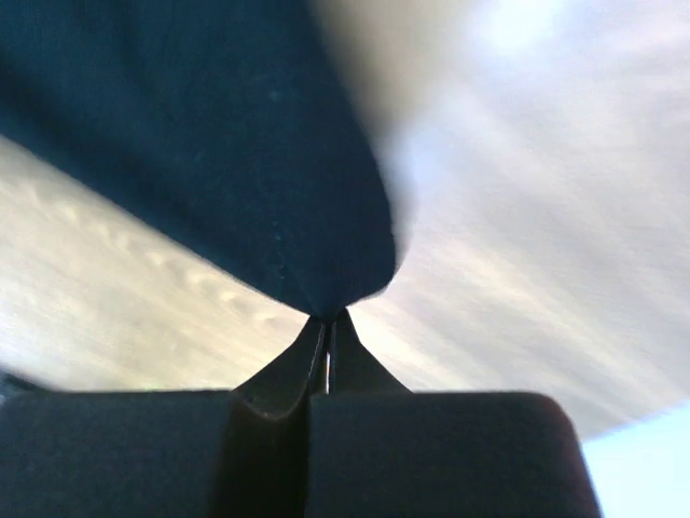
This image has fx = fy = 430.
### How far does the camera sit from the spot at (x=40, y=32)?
approx. 15.7 centimeters

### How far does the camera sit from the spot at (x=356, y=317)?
approx. 24.4 centimeters

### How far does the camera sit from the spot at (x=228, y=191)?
approx. 19.5 centimeters

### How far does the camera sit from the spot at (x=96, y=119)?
approx. 17.7 centimeters

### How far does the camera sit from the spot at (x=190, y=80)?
approx. 16.3 centimeters

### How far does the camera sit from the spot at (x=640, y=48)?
approx. 14.3 centimeters

